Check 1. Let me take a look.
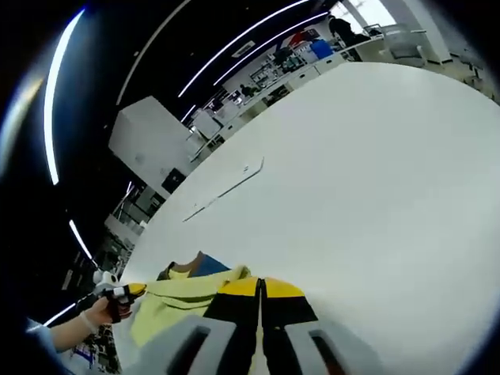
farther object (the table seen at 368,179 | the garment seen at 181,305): The garment
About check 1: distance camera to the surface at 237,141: 68.5 cm
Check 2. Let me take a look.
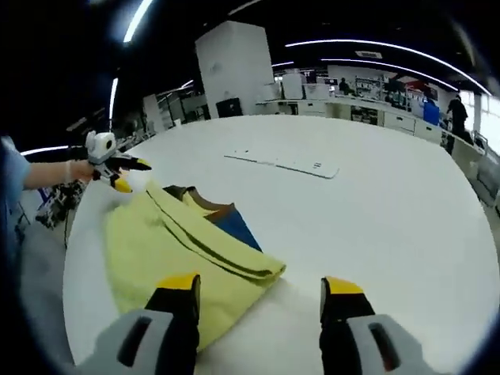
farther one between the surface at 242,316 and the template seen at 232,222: The template seen at 232,222
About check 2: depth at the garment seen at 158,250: 19.4 cm
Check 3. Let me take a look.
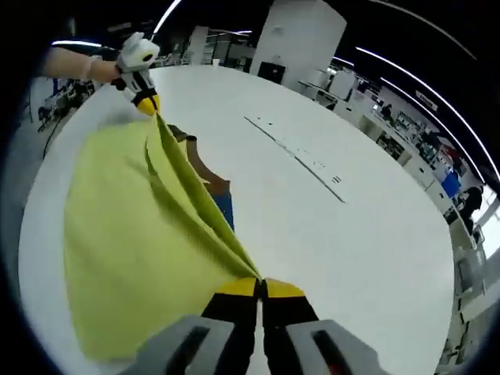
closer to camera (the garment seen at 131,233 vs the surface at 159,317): The surface at 159,317
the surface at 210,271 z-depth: 11.3 cm
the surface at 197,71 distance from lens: 89.4 cm
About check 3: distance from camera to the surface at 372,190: 28.2 cm
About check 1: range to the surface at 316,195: 16.1 cm
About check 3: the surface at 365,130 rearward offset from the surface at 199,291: 179.0 cm
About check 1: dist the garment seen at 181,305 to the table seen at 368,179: 26.0 cm
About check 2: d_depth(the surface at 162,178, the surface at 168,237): 20.2 cm
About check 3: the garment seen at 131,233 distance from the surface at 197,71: 116.4 cm
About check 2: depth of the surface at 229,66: 223.5 cm
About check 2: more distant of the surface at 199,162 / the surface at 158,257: The surface at 199,162
